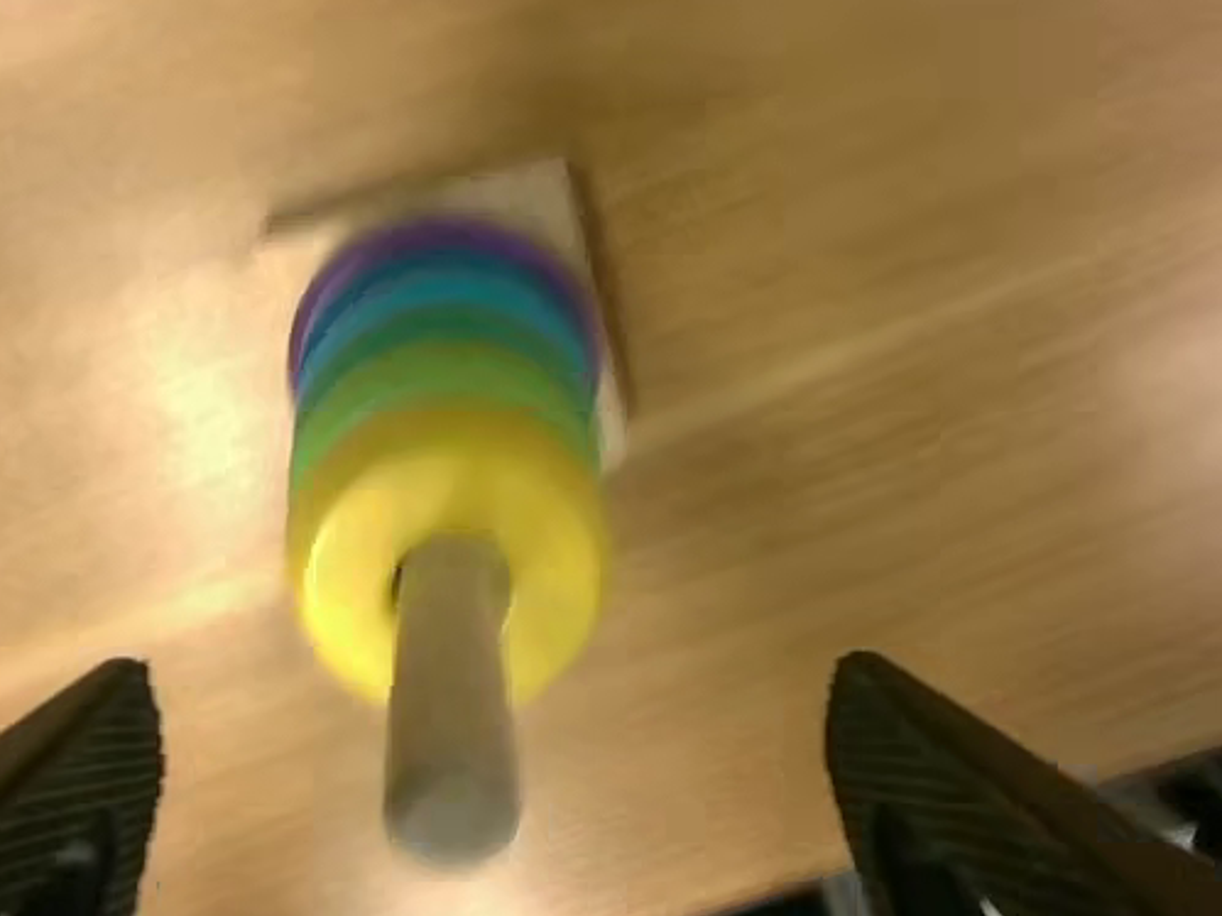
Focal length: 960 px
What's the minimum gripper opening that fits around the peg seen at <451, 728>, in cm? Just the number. 1.4
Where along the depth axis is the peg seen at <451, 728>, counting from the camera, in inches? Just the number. 3.9
